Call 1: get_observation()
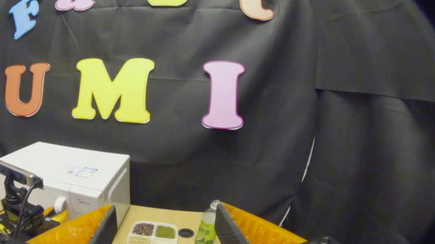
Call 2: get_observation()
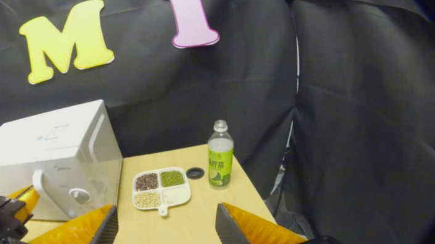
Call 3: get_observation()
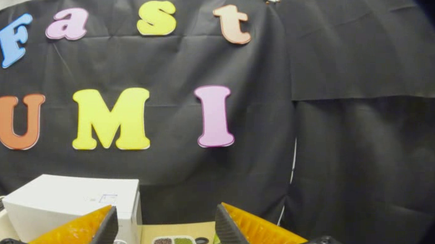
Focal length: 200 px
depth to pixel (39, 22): 57.7 cm
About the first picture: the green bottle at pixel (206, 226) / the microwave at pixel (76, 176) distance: 38.5 cm
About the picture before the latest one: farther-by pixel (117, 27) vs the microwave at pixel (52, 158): 26.8 cm
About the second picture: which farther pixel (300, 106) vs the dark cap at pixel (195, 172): pixel (300, 106)
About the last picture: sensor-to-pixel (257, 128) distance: 94.2 cm
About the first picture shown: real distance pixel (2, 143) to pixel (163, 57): 100.8 cm
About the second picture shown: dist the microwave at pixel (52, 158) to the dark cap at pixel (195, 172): 40.5 cm
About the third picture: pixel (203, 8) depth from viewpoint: 90.8 cm
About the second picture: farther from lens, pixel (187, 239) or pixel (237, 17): pixel (237, 17)
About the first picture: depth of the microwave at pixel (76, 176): 39.7 cm
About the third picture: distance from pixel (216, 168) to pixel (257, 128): 28.9 cm
